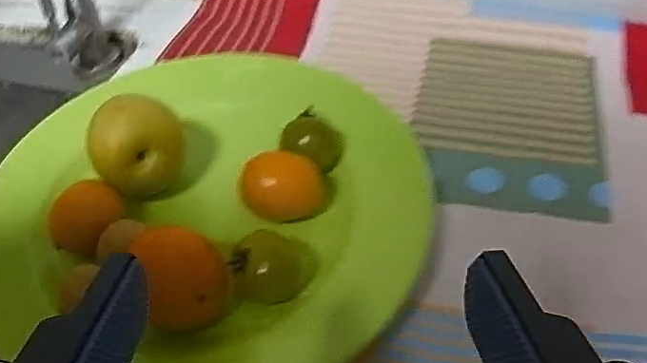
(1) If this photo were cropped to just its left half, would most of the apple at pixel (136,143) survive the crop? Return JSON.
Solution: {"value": "yes"}
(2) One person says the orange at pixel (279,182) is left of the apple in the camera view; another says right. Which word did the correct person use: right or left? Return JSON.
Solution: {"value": "right"}
